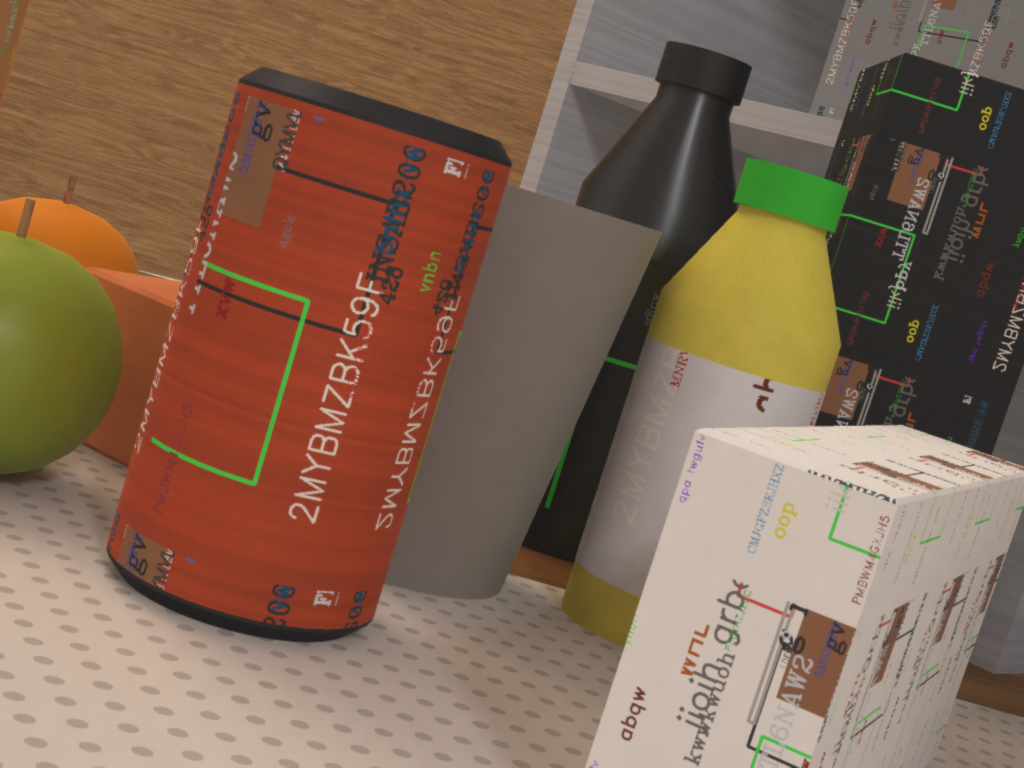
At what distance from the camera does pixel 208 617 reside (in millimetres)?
357

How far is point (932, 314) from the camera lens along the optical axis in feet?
1.69

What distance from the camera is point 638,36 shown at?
2.500 ft

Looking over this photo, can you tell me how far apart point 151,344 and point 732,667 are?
248 mm

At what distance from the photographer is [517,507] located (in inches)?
17.54

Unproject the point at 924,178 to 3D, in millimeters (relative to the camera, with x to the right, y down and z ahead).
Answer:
(131, -65, 510)

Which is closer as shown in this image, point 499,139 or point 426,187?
point 426,187

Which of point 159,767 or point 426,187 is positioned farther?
point 426,187

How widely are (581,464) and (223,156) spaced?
0.672ft

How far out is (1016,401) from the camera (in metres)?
0.78

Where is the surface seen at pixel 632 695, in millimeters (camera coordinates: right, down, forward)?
(22, 56, 287)

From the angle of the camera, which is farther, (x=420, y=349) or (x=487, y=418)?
(x=487, y=418)

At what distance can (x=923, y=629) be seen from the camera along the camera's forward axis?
339 mm

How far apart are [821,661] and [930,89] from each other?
28.4 centimetres

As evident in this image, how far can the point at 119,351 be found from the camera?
424 millimetres

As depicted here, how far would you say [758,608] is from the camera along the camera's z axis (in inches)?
10.93

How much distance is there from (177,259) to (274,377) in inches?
144.68
